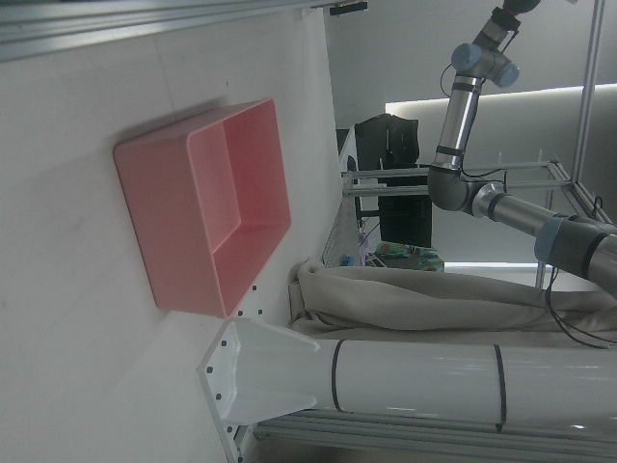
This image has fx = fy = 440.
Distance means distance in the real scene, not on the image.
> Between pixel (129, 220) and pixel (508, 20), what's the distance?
Roughly 121.5 centimetres in a straight line.
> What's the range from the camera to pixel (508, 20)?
Its depth is about 126.4 centimetres.
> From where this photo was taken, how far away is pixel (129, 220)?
54.1 centimetres, roughly.
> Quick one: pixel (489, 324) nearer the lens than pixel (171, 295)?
no
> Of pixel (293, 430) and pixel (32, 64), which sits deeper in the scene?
Pixel (293, 430), by depth.
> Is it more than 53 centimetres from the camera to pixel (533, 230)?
yes
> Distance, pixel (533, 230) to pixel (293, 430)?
Somewhere around 83.8 centimetres.
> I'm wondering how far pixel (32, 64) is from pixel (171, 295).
Roughly 29.9 centimetres.
